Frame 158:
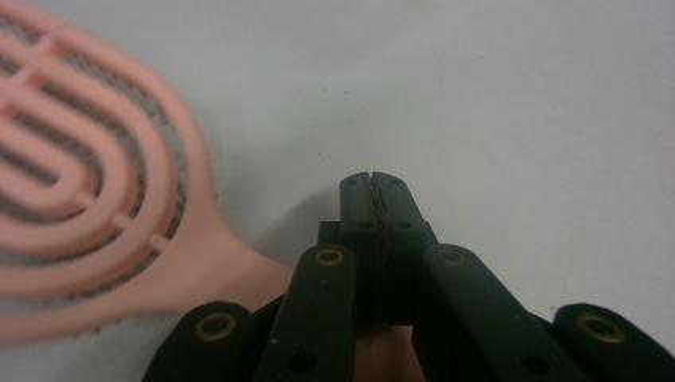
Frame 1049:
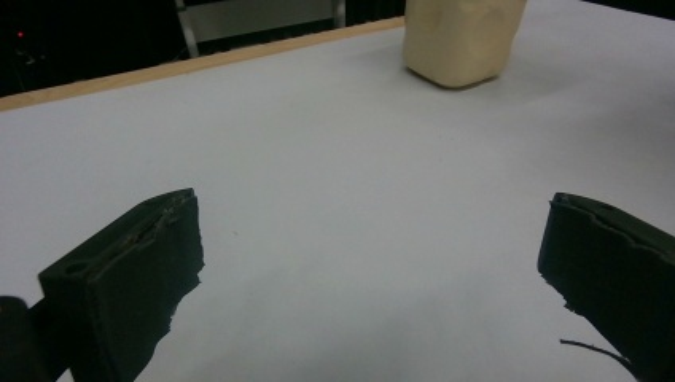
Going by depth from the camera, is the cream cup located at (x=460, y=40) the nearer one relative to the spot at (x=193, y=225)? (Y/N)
N
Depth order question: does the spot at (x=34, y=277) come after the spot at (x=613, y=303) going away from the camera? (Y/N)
Y
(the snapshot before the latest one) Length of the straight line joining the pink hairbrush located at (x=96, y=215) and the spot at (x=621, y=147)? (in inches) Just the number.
7.3
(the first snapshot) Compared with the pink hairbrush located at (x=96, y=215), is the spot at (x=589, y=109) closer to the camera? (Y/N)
N
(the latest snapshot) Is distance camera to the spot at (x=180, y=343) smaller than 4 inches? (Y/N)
N
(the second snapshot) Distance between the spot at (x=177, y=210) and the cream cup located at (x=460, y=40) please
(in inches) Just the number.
11.2
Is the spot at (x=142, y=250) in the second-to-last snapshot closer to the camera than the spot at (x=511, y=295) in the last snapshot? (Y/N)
Y
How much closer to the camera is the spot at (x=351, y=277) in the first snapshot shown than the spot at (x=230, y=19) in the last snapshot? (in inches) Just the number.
59.1
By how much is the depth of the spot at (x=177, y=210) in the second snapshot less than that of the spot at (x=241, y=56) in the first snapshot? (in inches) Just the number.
2.5
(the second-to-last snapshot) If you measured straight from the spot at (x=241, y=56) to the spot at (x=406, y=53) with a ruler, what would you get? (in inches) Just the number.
2.8
